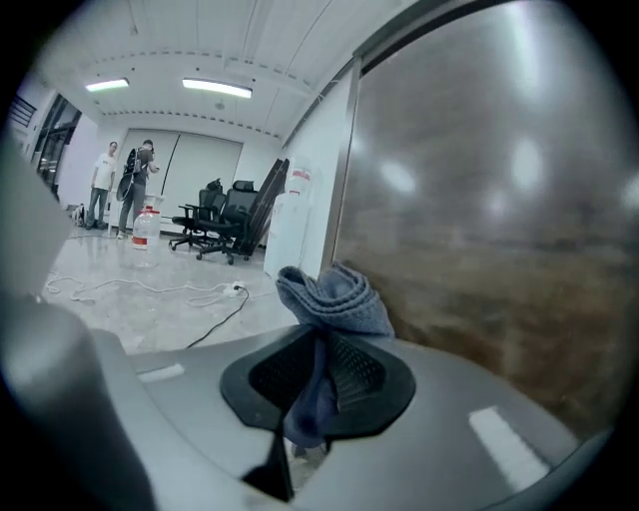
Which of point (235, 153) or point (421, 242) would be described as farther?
point (235, 153)

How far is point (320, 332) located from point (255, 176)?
353.5cm

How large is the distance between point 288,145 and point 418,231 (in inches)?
149.38

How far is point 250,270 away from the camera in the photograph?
1395 mm

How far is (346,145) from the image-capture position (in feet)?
0.423

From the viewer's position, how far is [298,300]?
10.8 centimetres

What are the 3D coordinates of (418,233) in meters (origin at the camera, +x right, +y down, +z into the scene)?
(0.049, -0.011, 0.071)

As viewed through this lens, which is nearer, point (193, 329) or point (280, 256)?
point (193, 329)

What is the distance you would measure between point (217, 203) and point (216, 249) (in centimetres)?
99.7

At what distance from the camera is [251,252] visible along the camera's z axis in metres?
2.100

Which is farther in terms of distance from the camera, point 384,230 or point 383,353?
point 384,230

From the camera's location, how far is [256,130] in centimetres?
258.1

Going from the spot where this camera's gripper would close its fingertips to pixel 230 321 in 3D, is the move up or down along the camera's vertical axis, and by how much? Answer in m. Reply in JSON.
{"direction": "down", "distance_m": 0.260}

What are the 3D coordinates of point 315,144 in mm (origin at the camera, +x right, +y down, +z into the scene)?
(-130, -1350, 1593)

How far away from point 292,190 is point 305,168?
0.257 metres

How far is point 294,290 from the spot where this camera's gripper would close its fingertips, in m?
0.030

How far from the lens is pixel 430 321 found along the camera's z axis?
0.062m

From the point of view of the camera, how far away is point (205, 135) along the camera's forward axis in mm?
2158

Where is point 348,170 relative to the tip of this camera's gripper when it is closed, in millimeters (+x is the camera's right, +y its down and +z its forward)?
(28, -129, 18)

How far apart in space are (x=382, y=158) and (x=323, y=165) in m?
1.466

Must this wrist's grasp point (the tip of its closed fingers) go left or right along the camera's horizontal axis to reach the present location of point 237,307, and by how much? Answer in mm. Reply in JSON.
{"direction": "left", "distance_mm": 471}

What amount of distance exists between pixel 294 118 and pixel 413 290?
339.4 cm

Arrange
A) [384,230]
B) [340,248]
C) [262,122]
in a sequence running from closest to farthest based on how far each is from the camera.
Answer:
[384,230] < [340,248] < [262,122]

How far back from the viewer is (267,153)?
2826 millimetres

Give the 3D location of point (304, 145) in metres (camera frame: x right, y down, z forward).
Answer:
(-0.322, -1.629, 1.937)

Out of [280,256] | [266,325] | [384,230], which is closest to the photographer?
[384,230]

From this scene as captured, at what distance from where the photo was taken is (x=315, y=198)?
4.608ft
